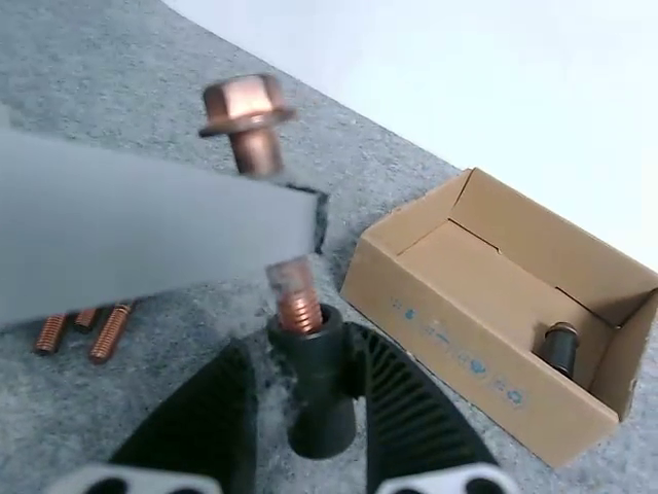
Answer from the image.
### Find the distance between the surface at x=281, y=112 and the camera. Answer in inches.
It's 3.9 in away.

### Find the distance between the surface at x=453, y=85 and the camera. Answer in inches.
It's 17.8 in away.

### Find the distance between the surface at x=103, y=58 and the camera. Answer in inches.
It's 18.0 in away.

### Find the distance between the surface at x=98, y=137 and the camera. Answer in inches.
It's 13.9 in away.

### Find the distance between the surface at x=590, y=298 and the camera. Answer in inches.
It's 13.6 in away.

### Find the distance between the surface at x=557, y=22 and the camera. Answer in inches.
It's 15.3 in away.

